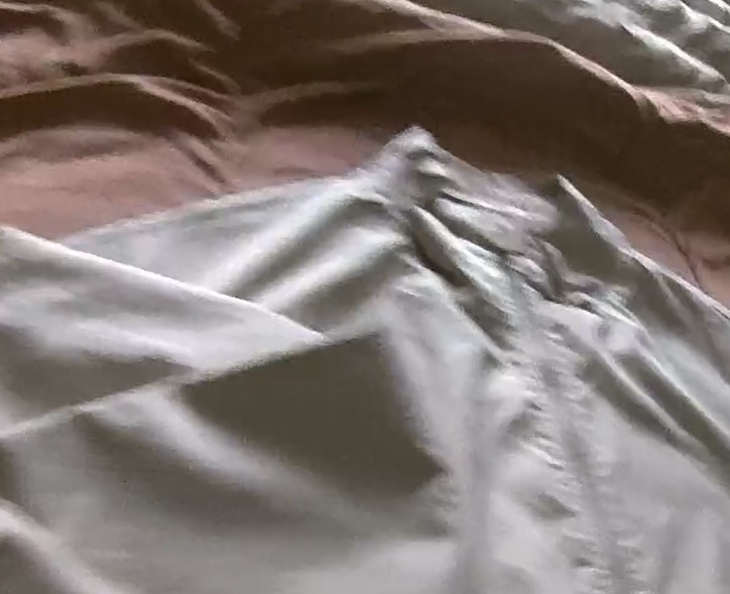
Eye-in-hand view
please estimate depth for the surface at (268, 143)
About 0.447 m
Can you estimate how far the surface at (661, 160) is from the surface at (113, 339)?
About 0.542 m
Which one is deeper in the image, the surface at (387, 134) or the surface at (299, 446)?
The surface at (387, 134)
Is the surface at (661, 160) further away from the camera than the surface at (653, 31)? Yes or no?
No
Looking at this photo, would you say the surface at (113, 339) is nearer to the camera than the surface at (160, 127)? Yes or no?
Yes
